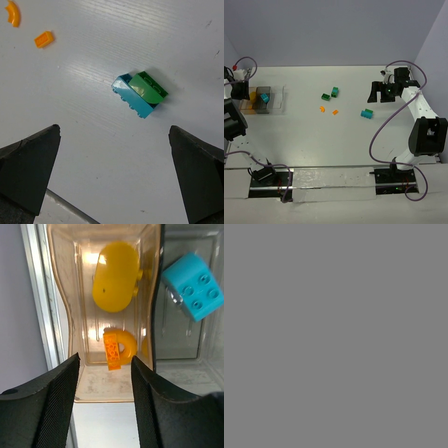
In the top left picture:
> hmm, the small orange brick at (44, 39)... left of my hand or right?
left
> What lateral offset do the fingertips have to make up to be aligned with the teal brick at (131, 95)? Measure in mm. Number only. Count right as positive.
19
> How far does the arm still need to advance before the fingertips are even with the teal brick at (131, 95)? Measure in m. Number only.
0.090
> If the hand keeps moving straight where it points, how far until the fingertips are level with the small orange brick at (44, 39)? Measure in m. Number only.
0.201
